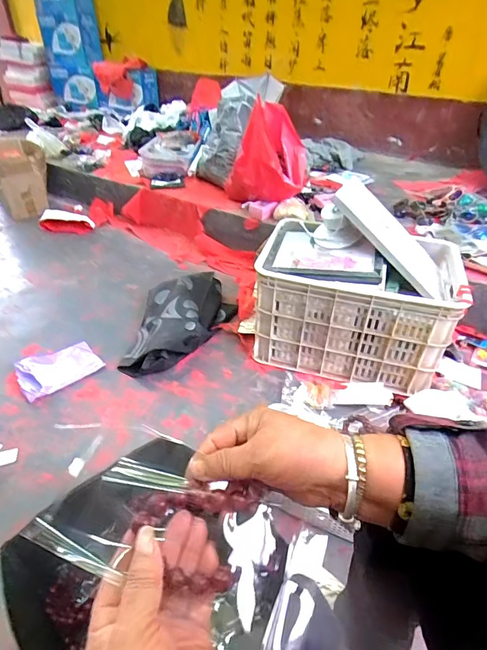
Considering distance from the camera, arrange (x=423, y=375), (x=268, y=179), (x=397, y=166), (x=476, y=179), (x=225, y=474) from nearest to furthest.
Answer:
(x=225, y=474)
(x=423, y=375)
(x=268, y=179)
(x=476, y=179)
(x=397, y=166)

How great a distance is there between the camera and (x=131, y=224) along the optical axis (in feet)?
6.46

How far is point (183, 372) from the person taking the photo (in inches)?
44.82

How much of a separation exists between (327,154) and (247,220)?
3.033ft

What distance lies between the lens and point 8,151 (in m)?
2.17

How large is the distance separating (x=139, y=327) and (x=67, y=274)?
0.53m

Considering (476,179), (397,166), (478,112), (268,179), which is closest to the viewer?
(268,179)

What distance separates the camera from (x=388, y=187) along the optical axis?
184.5cm

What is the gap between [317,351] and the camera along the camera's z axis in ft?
3.56

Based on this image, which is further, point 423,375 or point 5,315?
point 5,315

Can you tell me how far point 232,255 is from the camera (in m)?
1.67

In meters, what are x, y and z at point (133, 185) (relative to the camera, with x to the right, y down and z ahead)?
(-0.522, -0.666, 1.903)

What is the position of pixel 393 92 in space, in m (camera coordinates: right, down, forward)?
(0.844, -1.308, 2.251)

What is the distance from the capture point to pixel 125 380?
1.08 m

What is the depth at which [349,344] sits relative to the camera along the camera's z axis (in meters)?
1.03

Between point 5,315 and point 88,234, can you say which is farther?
point 88,234

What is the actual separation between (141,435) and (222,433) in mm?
675

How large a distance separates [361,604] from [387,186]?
5.721ft

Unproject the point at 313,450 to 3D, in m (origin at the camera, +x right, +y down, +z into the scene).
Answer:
(0.050, 0.089, 0.284)

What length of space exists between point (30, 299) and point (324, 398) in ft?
3.60

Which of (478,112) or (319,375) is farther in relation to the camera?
(478,112)

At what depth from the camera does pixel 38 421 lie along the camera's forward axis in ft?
3.21

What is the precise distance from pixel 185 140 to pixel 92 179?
1.717ft
